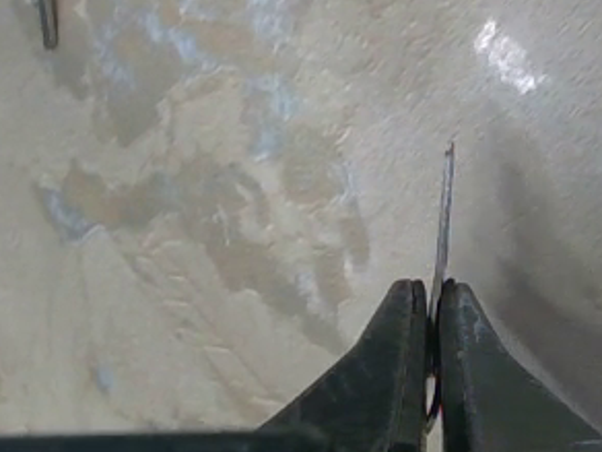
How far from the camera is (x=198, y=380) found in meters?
0.22

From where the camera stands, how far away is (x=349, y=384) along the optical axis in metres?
0.10

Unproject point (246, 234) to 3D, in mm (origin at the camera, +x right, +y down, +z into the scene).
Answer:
(-12, 2, 197)

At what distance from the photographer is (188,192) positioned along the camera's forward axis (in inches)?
8.12

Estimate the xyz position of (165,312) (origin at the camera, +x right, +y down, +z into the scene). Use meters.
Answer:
(-0.034, 0.023, 0.222)

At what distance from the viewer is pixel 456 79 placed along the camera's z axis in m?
0.15

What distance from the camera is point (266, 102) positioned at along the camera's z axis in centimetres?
18.3

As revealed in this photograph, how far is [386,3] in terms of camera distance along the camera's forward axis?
15.8 centimetres

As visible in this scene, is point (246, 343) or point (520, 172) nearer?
point (520, 172)

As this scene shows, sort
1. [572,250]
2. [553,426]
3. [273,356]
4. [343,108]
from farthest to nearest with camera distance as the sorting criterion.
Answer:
[273,356] → [343,108] → [572,250] → [553,426]

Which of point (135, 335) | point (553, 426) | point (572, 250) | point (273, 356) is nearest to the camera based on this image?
point (553, 426)

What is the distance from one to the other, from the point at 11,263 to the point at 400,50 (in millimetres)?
154

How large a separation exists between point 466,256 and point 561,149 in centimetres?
3.0

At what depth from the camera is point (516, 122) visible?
0.15 meters

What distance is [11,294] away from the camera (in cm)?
26.6

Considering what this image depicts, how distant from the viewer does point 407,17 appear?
15.6 cm

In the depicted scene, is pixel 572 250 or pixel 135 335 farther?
pixel 135 335

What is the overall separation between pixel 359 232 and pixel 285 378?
1.82 inches

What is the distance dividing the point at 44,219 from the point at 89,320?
0.104 ft

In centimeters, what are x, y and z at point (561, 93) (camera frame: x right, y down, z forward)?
(4.6, -2.4, 13.9)

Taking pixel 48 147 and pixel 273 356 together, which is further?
pixel 48 147

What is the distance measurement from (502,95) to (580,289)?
0.04 m
